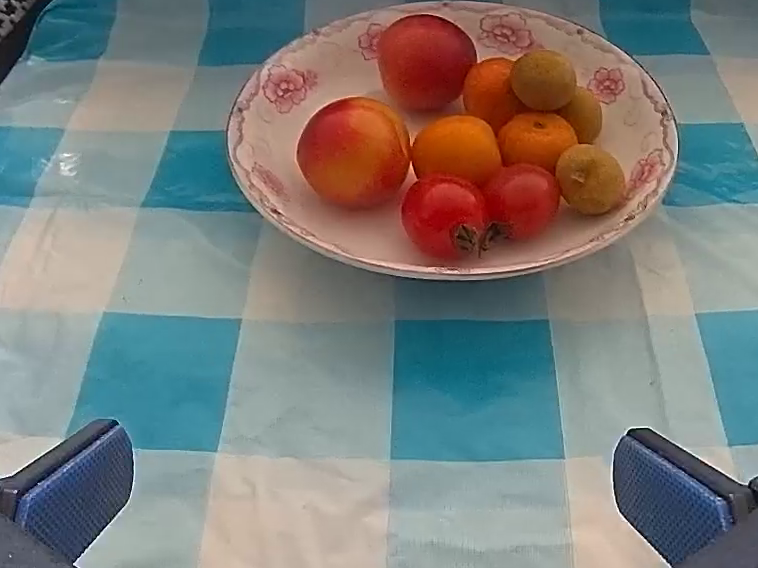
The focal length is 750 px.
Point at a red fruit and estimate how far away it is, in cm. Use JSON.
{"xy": [427, 57], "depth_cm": 32.0}
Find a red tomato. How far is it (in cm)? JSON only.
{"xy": [443, 211], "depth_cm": 26.5}
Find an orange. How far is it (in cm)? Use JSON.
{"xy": [460, 143], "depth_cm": 28.8}
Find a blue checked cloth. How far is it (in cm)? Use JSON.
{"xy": [360, 454], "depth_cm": 23.8}
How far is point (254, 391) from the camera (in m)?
0.257
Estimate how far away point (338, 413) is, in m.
0.249
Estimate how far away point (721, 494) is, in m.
0.097
